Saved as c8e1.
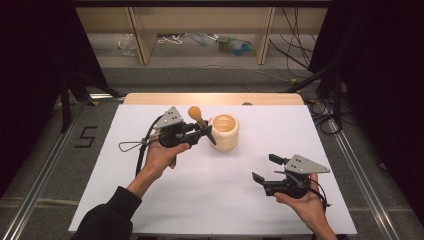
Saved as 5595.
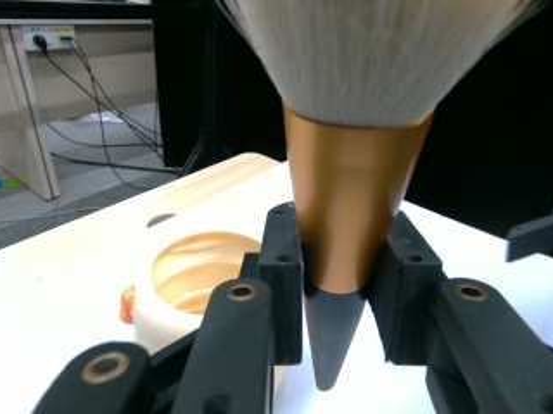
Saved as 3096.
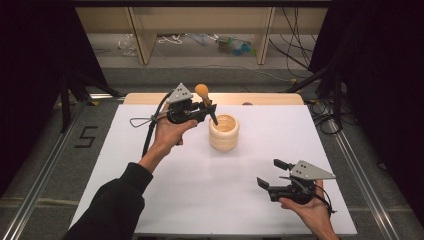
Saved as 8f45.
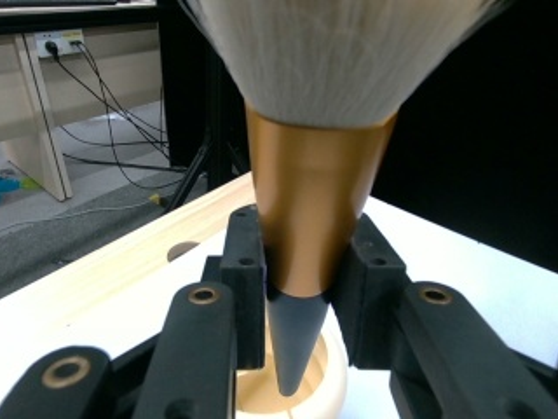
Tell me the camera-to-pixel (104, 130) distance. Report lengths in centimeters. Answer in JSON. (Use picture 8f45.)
{"value_cm": 229.6}
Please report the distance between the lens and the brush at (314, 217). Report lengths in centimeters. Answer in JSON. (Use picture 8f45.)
{"value_cm": 7.4}
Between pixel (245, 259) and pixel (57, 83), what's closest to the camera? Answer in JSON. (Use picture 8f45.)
{"value": "pixel (245, 259)"}
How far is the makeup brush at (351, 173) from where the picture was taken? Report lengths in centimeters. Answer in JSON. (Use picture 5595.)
{"value_cm": 6.5}
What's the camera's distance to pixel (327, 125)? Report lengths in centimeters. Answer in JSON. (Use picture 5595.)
{"value_cm": 6.0}
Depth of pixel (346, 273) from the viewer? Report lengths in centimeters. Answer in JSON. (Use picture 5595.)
{"value_cm": 8.6}
